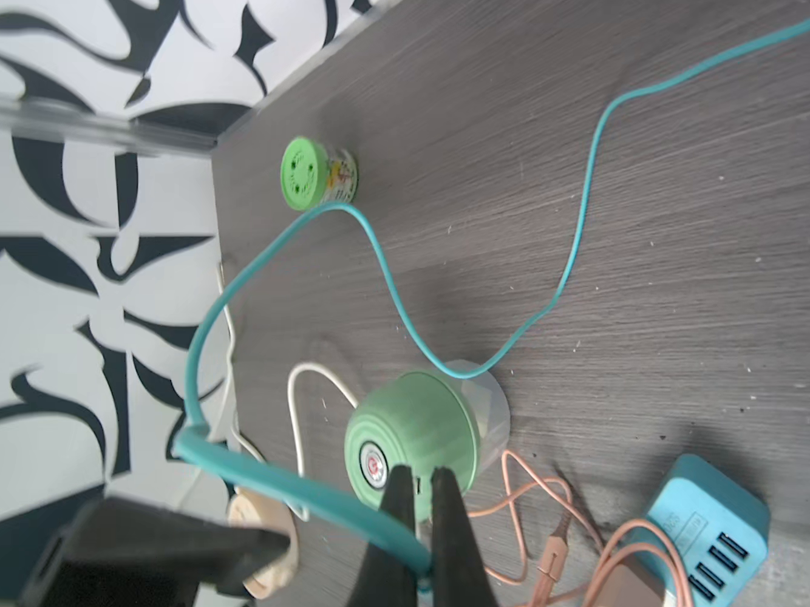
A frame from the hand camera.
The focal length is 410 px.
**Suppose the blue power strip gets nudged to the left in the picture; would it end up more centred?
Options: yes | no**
yes

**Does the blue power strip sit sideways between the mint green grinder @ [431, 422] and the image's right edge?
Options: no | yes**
yes

